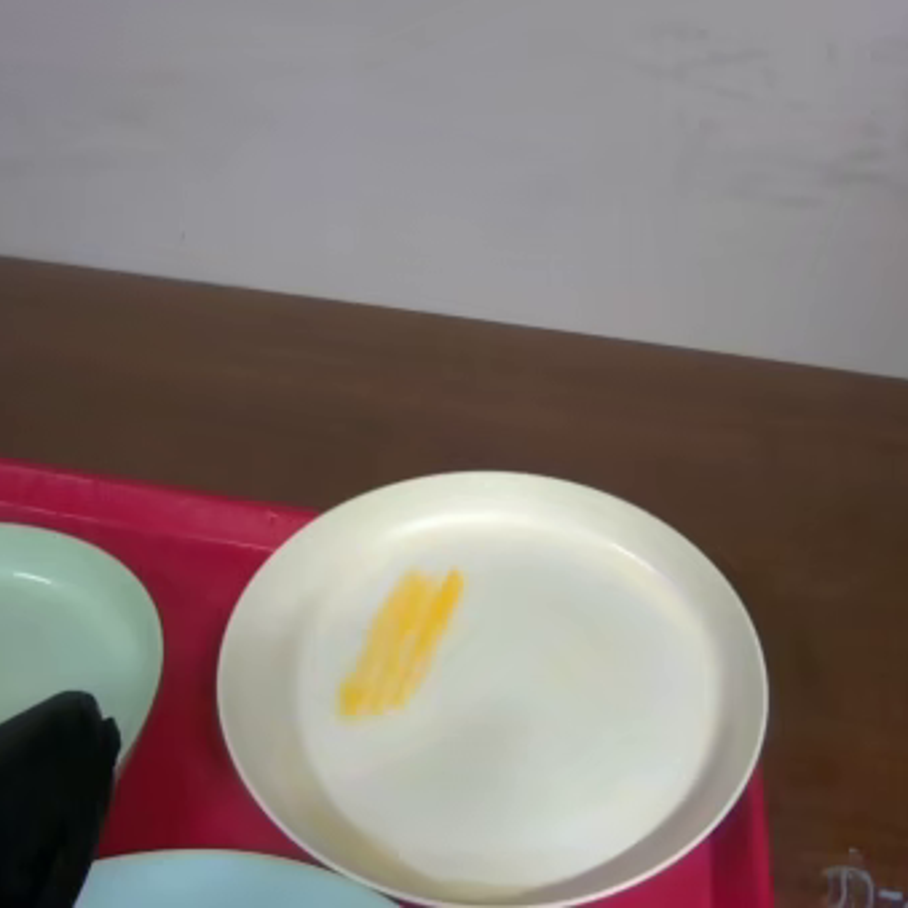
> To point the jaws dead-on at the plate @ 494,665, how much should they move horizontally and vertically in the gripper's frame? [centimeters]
1.1 to the left, 14.2 down
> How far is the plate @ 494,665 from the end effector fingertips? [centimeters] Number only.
23.1
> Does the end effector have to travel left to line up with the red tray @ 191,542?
yes
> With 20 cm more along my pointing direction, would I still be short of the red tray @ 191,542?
yes
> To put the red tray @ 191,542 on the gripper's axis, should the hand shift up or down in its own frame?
down
